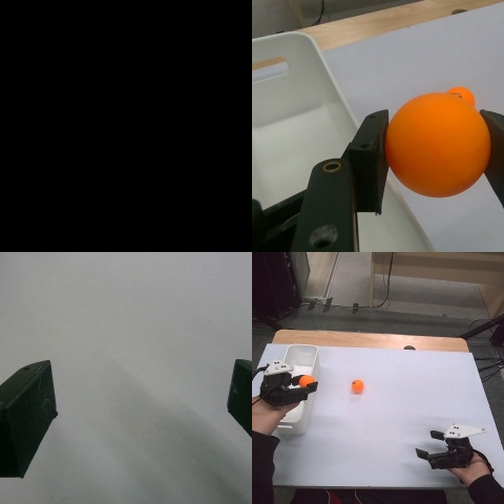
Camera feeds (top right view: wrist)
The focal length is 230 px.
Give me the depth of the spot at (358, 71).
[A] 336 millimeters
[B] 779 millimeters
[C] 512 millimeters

A

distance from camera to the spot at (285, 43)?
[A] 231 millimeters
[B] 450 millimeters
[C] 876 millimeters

A

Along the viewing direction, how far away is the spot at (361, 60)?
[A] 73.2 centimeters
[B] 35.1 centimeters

B

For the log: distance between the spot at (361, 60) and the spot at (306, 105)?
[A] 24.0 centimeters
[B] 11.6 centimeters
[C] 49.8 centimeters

B

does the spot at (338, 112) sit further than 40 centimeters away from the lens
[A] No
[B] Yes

A

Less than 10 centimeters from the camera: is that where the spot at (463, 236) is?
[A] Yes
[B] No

B

